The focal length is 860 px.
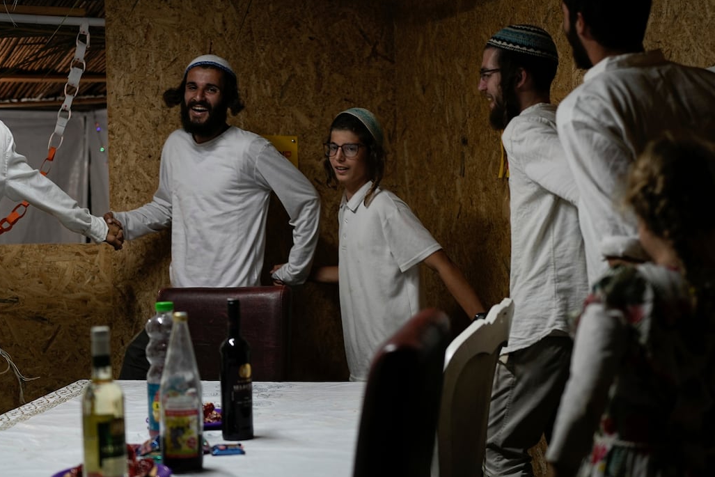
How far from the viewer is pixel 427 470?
148 cm

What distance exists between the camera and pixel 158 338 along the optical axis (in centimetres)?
177

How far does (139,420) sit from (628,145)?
3.92ft

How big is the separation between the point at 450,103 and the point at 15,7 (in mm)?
1888

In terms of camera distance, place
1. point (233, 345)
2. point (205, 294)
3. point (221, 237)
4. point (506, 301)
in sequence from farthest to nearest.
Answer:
point (221, 237)
point (205, 294)
point (506, 301)
point (233, 345)

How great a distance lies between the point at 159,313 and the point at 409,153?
2.44 meters

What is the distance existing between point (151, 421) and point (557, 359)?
1.07m

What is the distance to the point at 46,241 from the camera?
5.69 m

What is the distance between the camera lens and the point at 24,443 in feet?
5.60

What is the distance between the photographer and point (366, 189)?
3.13m

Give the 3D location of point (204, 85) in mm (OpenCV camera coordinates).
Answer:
(-610, -610, 3387)

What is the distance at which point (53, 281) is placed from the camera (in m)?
3.56

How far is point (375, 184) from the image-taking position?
3095mm

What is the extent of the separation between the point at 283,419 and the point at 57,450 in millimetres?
509

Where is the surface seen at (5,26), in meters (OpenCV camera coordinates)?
(-1.67, -1.00, 3.97)

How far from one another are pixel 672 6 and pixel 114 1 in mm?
2269

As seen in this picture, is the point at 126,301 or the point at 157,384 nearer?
the point at 157,384

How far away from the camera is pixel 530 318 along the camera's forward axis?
90.2 inches

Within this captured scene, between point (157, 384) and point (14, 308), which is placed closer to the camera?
point (157, 384)

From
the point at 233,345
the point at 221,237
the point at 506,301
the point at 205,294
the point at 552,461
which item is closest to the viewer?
the point at 552,461

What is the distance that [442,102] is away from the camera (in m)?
3.66

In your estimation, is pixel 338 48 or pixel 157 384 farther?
pixel 338 48

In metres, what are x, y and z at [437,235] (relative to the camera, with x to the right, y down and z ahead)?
(0.34, -0.01, 3.77)
